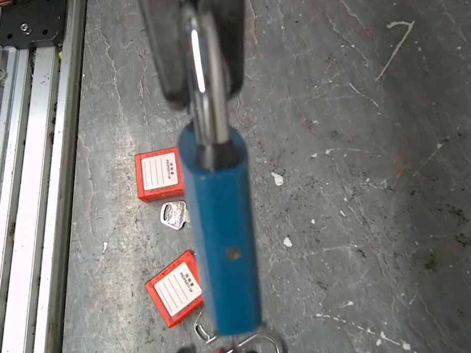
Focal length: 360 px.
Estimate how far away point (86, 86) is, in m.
0.37
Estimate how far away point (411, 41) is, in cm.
33.8
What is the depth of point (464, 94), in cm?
31.9
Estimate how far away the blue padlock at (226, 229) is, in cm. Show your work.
True span ≈ 1.2 cm
Edges: (194, 234), (252, 225)
Span in the image = √((252 - 194)² + (234 - 225)²) = 59 px
Distance = focal length × true span / span in the image = 360 × 1.2 / 59 = 7.3 cm
